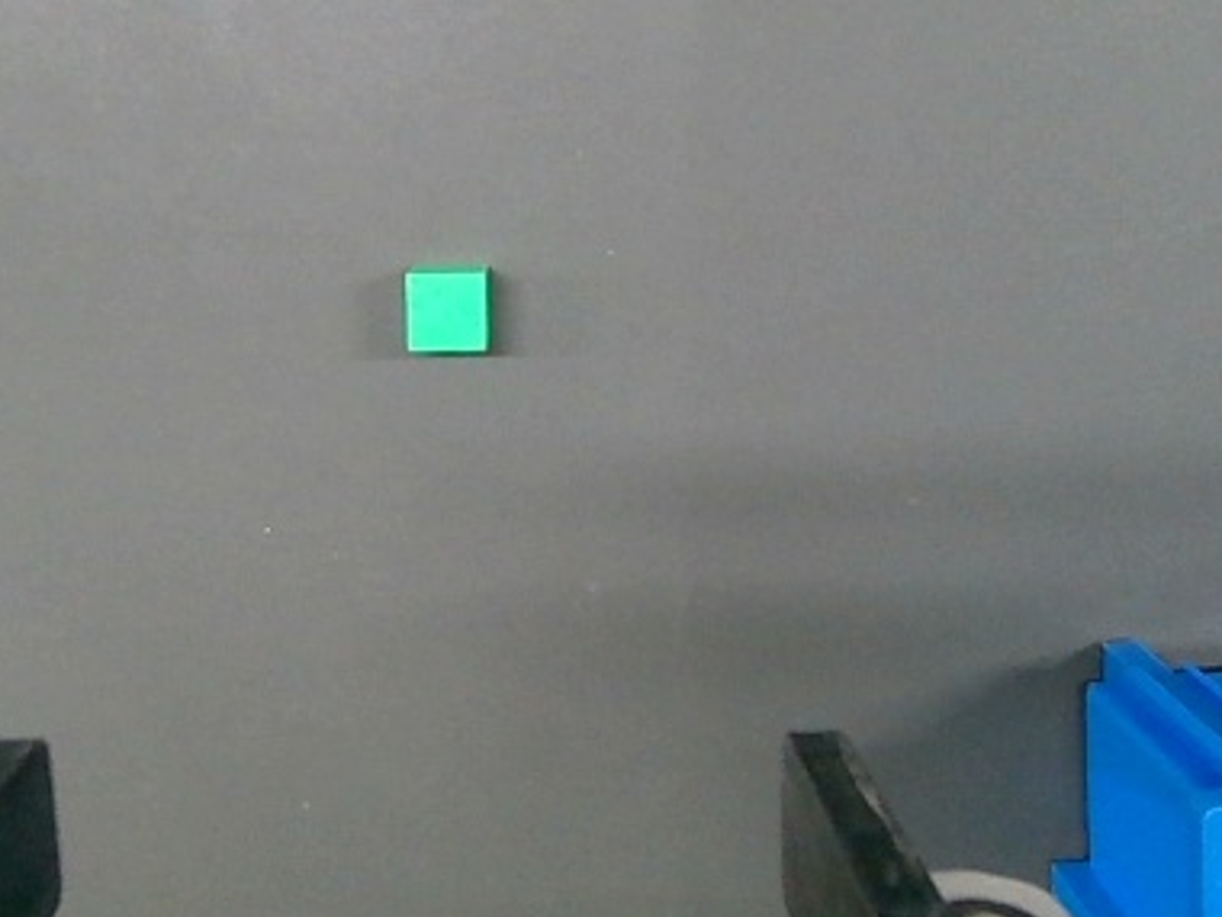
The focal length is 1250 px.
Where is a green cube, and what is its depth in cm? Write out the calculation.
Position in the image: (448, 310)
Endpoints: (446, 270), (451, 356)
Apparent size = sqrt((451 - 446)**2 + (356 - 270)**2) = 86 px
Real size ~ 3.8 cm
Depth = focal length * real size / apparent size = 1250 * 3.8 / 86 = 55.2 cm
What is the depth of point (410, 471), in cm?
59.8
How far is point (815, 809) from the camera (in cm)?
13.2
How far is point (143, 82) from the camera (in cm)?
57.1
